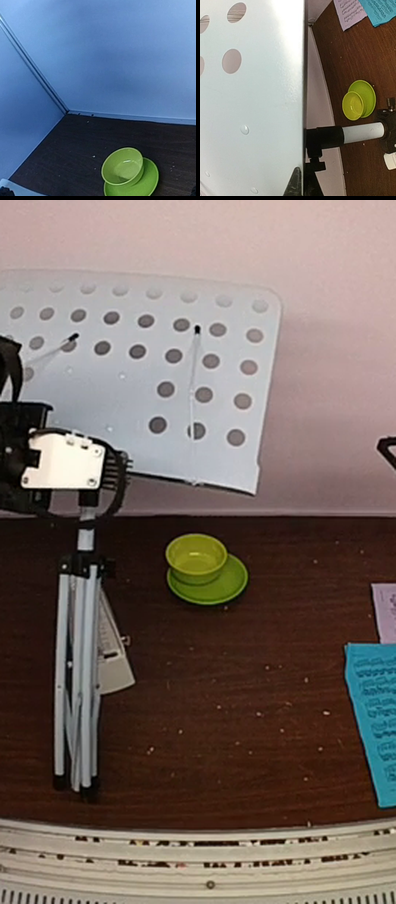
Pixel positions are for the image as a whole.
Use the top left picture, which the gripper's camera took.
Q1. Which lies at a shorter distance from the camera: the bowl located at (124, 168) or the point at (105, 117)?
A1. The bowl located at (124, 168).

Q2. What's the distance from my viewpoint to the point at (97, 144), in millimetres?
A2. 699 millimetres.

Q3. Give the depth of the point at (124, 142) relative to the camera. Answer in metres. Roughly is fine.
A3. 0.64 metres.

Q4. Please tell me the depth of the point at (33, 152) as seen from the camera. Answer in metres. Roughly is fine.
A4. 0.87 metres.

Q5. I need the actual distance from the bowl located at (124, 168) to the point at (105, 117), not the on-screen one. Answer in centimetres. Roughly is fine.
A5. 31 centimetres.

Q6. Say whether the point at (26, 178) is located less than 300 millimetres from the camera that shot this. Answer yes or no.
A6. No.

